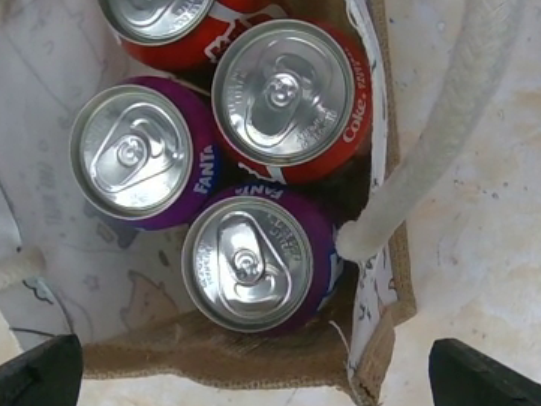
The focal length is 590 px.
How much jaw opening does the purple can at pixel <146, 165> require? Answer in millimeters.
Maybe 62 mm.
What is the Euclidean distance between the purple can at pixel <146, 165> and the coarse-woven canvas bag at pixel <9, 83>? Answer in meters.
The distance is about 0.079 m.
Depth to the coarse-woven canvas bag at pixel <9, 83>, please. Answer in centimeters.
About 25.8 cm.
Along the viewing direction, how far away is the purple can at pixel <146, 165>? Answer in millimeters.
It's 238 mm away.
